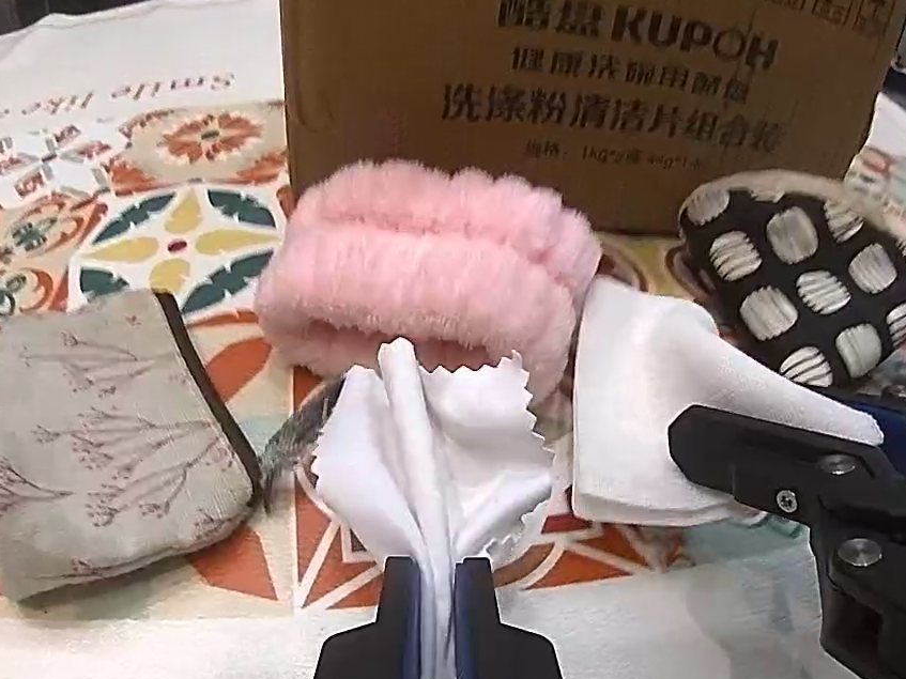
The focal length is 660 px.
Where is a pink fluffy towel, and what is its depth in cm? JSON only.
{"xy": [470, 264], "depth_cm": 16.1}
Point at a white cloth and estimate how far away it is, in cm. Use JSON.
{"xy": [654, 356], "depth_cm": 16.3}
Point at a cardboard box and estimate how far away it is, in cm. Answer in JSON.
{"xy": [617, 28], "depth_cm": 18.2}
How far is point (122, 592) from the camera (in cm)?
14.3
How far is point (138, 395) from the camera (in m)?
0.17
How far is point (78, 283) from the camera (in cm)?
21.7
